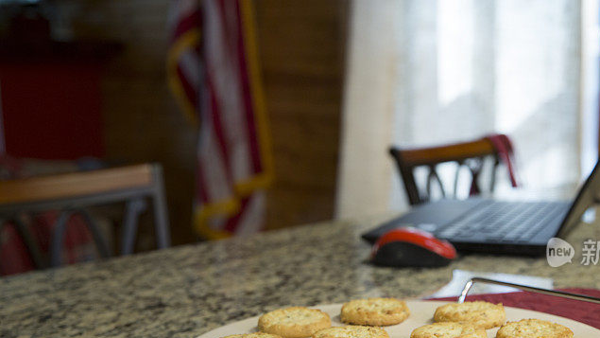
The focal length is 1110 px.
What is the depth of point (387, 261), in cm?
127.0
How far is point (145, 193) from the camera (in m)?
1.852
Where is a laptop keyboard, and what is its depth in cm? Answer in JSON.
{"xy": [502, 222], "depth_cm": 144.1}
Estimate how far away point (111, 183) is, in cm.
175.0
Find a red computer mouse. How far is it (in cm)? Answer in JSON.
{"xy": [411, 249], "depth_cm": 125.6}
